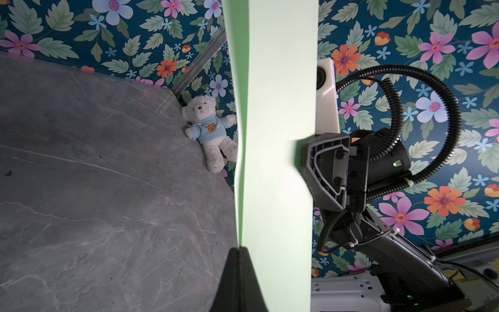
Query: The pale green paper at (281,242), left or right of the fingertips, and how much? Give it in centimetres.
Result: 2.9 centimetres right
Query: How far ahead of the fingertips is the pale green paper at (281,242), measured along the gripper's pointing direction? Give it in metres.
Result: Approx. 0.023 metres
